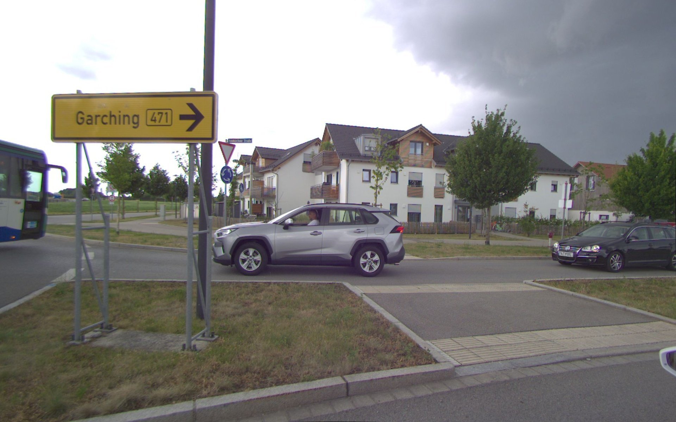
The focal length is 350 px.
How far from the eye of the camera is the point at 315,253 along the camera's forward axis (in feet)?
25.4

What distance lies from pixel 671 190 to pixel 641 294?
1892 cm

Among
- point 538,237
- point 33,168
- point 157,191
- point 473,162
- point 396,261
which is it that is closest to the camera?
point 33,168

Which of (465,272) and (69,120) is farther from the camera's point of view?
(465,272)

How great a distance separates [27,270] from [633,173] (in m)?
28.7

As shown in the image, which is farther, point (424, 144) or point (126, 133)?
point (424, 144)

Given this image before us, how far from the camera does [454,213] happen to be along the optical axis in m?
33.9

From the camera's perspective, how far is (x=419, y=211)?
108 feet

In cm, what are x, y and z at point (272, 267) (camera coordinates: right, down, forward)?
(-166, 126, 846)

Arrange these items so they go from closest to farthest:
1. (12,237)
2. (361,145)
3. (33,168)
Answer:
(33,168), (12,237), (361,145)

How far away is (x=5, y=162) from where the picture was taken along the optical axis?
3.04 m

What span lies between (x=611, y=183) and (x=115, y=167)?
95.4 feet

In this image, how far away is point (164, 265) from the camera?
323 inches

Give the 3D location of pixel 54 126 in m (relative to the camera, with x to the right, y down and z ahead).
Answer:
(-2.80, -0.82, 3.38)

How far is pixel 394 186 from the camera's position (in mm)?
32086

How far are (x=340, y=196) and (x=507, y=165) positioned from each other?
17228 millimetres

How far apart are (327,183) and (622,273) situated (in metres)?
25.1

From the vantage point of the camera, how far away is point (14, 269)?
698 cm

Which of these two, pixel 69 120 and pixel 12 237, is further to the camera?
pixel 12 237

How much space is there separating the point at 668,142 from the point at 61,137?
93.3 ft

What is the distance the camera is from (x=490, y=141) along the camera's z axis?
1713 cm

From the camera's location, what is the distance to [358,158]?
31.1 meters

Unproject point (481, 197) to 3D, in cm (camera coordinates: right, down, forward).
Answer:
(720, -81, 1772)
